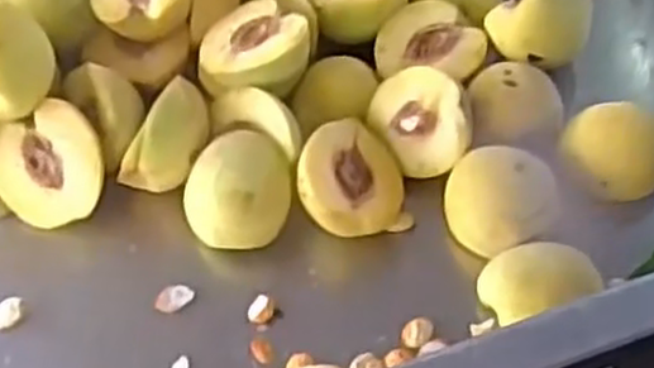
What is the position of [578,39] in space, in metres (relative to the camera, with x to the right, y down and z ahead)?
(0.142, -0.082, 0.543)

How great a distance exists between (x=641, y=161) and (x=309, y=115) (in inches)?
6.95

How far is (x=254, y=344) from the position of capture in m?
0.466

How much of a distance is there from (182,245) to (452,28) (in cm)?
19.0

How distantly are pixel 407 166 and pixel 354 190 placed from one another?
45 millimetres

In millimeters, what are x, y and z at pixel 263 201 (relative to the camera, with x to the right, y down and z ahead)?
(-31, 9, 483)

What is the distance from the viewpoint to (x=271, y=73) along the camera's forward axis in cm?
50.9

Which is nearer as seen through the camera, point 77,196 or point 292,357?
point 292,357

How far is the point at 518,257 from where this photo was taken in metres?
0.464

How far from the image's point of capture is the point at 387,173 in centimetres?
49.7

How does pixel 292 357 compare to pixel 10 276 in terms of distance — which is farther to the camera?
pixel 10 276

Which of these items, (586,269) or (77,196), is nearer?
(586,269)

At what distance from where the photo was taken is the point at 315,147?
48.8 centimetres

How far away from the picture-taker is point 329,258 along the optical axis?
0.502 meters

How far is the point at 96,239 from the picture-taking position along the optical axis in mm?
519

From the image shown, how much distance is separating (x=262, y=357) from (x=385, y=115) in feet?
0.475

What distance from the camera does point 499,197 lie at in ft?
1.573

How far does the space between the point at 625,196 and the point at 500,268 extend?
8.4 cm

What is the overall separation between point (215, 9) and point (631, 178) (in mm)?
251

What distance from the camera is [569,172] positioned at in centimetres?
50.8

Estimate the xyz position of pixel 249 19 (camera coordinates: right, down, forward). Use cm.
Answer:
(-4.1, -8.9, 52.8)
